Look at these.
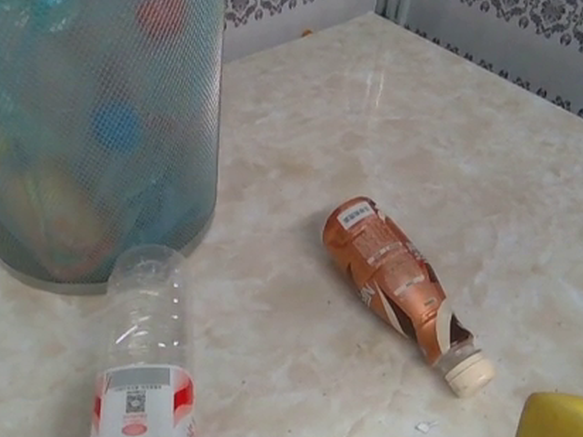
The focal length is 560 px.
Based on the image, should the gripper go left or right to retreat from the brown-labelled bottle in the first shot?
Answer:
left
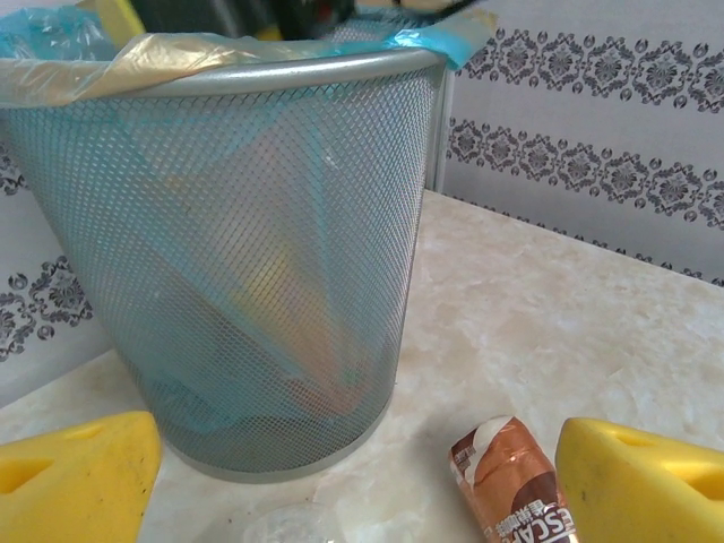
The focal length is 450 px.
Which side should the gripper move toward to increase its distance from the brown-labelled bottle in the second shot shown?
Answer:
left
